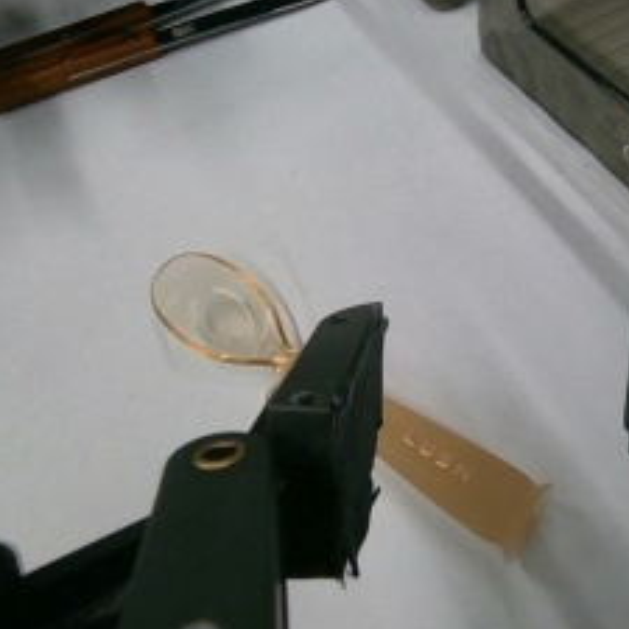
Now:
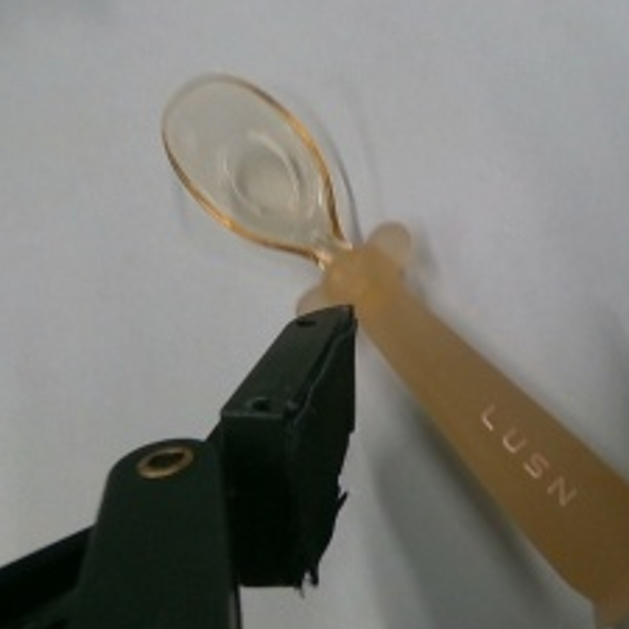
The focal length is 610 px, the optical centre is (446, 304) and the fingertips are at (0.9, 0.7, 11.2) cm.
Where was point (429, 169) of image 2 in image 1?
[344, 289]
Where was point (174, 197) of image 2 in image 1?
[160, 344]
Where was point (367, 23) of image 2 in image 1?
[284, 200]
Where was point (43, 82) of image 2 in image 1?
[46, 280]
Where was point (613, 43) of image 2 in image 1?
[456, 185]
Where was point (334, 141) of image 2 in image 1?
[273, 283]
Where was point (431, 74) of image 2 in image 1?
[335, 226]
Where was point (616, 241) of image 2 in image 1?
[481, 315]
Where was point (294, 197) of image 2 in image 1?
[251, 326]
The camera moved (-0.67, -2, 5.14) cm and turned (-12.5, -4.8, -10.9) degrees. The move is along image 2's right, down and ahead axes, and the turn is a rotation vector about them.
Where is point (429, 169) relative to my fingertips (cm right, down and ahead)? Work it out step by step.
In image 1: (344, 289)
Lens distortion: small
Corrected for the turn = (344, 289) rotated by (12.5, 4.8, 10.9) degrees = (411, 140)
Parallax in y = 140 - 169 = -29 px
Pixels from centre = 140 - 304 = -164 px
Depth = (focal length * move down - pixels from centre * move ahead) / parallax = (610 * (-2) - (-164) * 5.14) / (-29) = (-1220 - (-842.96)) / (-29) = -377.04 / (-29) = 13.0 cm
Right of the camera = (x - centre x) * depth / focal length = (429 - 446) * 13.0 / 610 = -0.4 cm
Down from the camera = (y - centre y) * depth / focal length = (169 - 304) * 13.0 / 610 = -2.9 cm
Offset = (right, down, depth) - fingertips = (-0.4, -2.9, 13.0) - (0.9, 0.7, 11.2) = (-1.3, -3.6, 1.8) cm
If I closed now, would that point be between the fingertips? no
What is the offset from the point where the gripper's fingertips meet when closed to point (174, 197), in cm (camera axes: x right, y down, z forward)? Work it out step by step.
In image 1: (160, 344)
Lens distortion: small
Corrected for the turn = (160, 344) rotated by (12.5, 4.8, 10.9) degrees = (226, 162)
Parallax in x = 226 - 174 = 52 px
Pixels from centre = 226 - 446 = -220 px
Depth = (focal length * move right - pixels from centre * move ahead) / parallax = (610 * (-0.67) - (-220) * 5.14) / 52 = (-408.7 - (-1130.8)) / 52 = 722.1 / 52 = 13.9 cm
Right of the camera = (x - centre x) * depth / focal length = (174 - 446) * 13.9 / 610 = -6.2 cm
Down from the camera = (y - centre y) * depth / focal length = (197 - 304) * 13.9 / 610 = -2.4 cm
Offset = (right, down, depth) - fingertips = (-6.2, -2.4, 13.9) - (0.9, 0.7, 11.2) = (-7.1, -3.1, 2.7) cm
If I closed now, would that point be between the fingertips? no
